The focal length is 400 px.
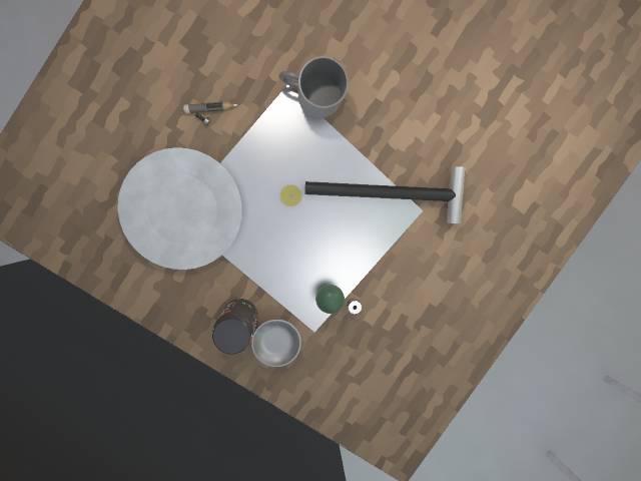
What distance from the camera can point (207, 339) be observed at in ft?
2.63

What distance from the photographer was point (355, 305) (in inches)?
31.22

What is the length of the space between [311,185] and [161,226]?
299 millimetres

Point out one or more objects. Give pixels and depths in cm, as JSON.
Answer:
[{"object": "hammer", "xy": [400, 192], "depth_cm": 77.0}, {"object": "marker", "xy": [207, 107], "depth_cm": 73.9}, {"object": "gear", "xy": [292, 191], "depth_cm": 77.0}, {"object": "mug", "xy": [318, 85], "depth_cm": 75.7}]

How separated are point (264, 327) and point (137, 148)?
420 millimetres

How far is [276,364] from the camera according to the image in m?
0.80

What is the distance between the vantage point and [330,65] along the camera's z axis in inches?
27.66

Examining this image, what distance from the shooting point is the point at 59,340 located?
90.9 centimetres

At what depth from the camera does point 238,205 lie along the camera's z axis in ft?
2.50

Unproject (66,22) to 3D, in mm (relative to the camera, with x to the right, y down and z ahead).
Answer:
(-833, -715, 1309)

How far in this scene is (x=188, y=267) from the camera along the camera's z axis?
30.20 inches

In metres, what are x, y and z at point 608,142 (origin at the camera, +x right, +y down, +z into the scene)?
(0.591, -0.200, 0.818)

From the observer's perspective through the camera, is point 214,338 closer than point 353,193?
Yes

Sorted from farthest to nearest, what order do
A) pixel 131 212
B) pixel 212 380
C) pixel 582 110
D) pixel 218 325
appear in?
pixel 212 380 → pixel 582 110 → pixel 131 212 → pixel 218 325

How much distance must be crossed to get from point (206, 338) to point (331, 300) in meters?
0.27

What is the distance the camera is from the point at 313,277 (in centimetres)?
80.2

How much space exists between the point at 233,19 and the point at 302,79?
0.17 metres

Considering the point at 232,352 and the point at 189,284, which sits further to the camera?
the point at 189,284
